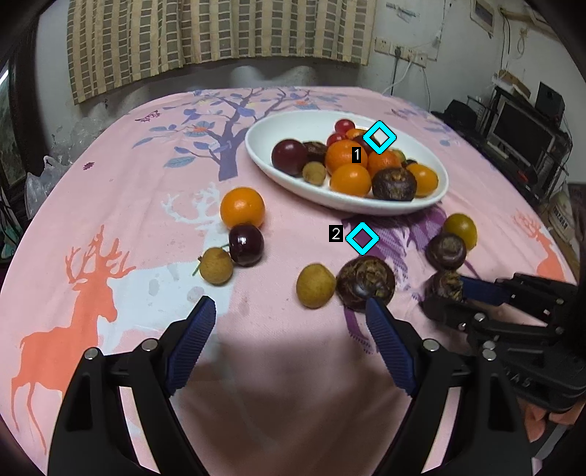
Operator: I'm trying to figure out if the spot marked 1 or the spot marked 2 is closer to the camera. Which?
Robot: The spot marked 2
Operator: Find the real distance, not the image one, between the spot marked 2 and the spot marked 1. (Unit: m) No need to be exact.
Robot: Approx. 0.23 m
